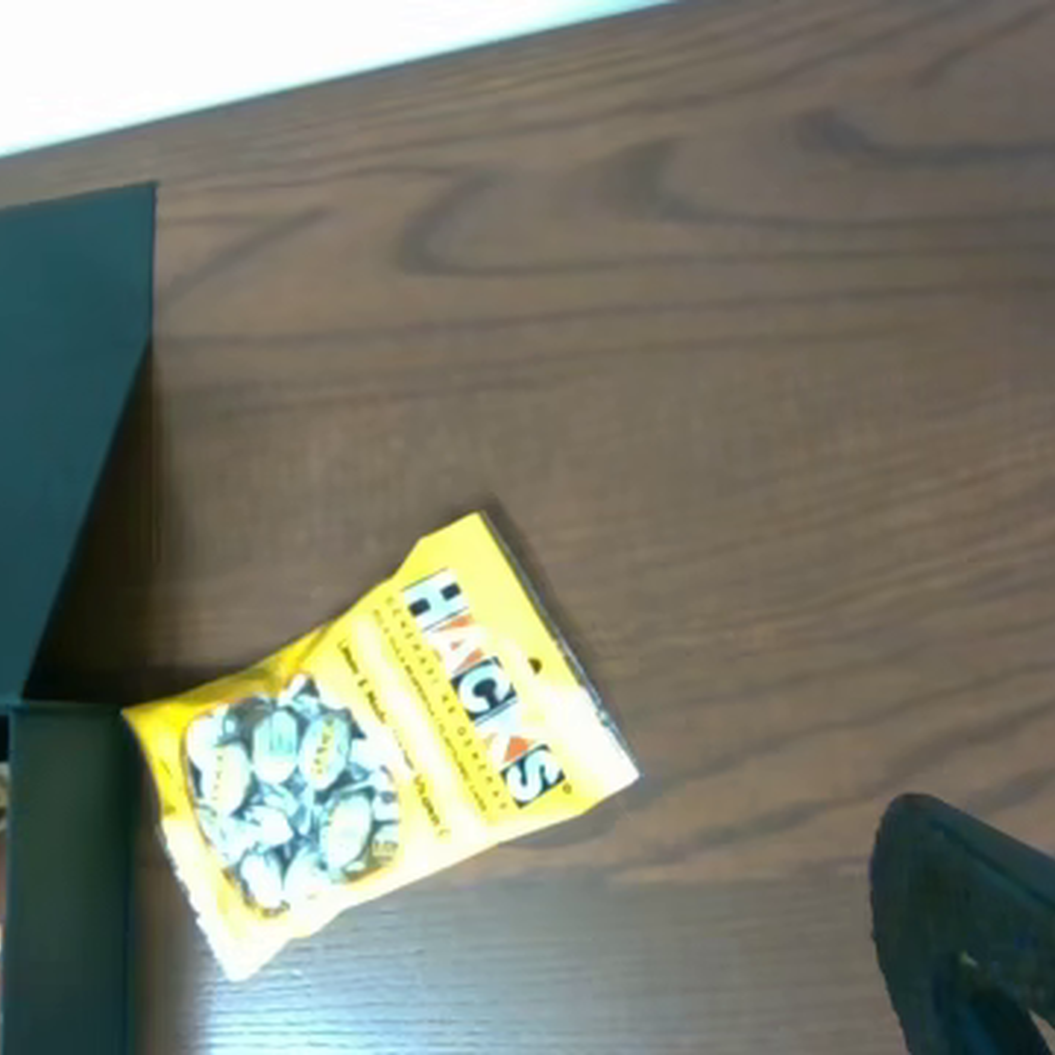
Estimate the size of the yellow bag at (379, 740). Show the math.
Real size: about 17.1 cm
Edge pixels: (169, 853), (565, 642)
Size in the image = sqrt((565 - 169)^2 + (853 - 642)^2) = 449 px
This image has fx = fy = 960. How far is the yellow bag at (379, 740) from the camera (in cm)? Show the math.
Distance from the camera = focal length * real size / size in the image = 960 * 17.1 / 449 = 36.6 cm
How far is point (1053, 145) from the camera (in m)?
0.351
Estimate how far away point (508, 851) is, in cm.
35.0
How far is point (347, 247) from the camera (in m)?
0.415
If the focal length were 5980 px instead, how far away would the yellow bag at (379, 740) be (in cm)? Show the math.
Distance from the camera = focal length * real size / size in the image = 5980 * 17.1 / 449 = 227.7 cm
